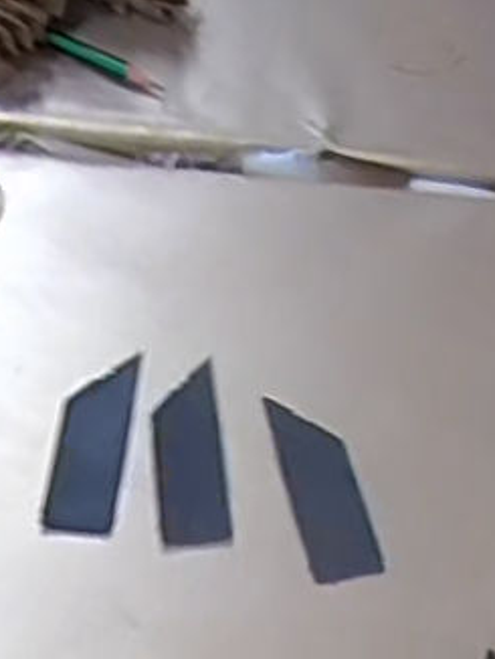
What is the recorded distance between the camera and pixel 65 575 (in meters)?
0.384

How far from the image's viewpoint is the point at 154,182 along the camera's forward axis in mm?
483

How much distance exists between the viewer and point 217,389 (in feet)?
1.393

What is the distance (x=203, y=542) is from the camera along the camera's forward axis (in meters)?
0.392

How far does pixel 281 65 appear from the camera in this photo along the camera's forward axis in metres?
0.518

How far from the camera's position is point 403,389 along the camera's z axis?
0.428 metres

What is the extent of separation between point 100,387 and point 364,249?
0.111m

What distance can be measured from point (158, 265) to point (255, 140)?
0.251ft

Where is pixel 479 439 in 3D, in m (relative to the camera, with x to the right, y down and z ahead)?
(0.074, 0.034, 0.411)

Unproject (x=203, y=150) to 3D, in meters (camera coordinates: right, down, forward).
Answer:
(-0.017, -0.070, 0.498)

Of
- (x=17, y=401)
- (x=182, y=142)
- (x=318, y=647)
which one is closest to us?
(x=318, y=647)

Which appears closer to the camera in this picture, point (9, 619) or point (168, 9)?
point (9, 619)

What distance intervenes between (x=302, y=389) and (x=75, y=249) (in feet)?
0.324

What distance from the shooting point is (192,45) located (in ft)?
1.726

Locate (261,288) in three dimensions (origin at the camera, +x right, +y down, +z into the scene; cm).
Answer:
(0.5, -1.5, 45.1)

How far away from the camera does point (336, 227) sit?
47.2cm

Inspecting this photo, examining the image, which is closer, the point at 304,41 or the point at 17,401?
the point at 17,401

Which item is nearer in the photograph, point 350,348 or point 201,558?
point 201,558

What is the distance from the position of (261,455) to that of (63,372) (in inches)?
2.84

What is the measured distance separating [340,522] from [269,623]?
3.9 cm

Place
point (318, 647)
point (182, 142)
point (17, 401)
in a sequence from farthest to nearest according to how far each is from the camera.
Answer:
point (182, 142)
point (17, 401)
point (318, 647)

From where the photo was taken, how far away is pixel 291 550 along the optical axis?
391mm

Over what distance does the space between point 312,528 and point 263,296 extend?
0.090 metres
